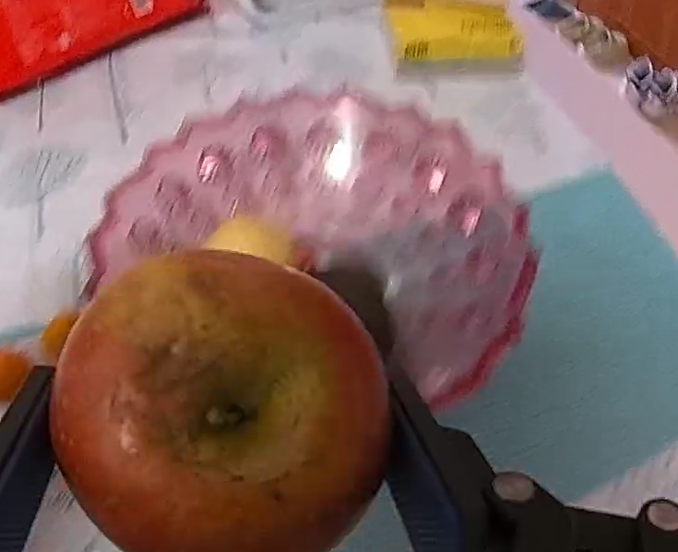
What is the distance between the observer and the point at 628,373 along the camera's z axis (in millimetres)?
351

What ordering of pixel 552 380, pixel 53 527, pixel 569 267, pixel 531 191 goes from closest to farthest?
pixel 53 527 < pixel 552 380 < pixel 569 267 < pixel 531 191

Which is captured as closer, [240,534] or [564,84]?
[240,534]

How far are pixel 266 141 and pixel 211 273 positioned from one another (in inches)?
13.46

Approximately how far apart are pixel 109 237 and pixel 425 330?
0.680ft

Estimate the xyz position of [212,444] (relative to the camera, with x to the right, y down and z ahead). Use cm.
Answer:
(-1.8, 2.5, 8.0)

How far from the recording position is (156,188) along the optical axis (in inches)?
14.78

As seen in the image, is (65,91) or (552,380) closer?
(552,380)

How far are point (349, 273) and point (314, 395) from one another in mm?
245

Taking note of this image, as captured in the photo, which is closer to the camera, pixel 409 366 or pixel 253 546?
pixel 253 546

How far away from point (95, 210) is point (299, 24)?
0.33m

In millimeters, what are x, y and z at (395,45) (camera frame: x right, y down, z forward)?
(61, -219, 512)

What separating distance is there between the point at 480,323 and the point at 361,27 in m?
0.42

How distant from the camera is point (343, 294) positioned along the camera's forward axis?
0.32 metres

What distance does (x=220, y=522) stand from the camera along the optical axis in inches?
3.04

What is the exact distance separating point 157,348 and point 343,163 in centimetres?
35.3

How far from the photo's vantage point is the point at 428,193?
1.305 feet

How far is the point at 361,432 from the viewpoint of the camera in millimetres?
91

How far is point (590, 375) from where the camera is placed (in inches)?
13.82

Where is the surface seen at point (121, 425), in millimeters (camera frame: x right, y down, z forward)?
(-32, 23, 79)

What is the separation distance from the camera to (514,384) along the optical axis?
1.148ft

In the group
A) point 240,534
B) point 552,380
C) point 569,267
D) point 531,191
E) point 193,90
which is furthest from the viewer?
point 193,90

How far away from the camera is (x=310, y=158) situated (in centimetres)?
42.3
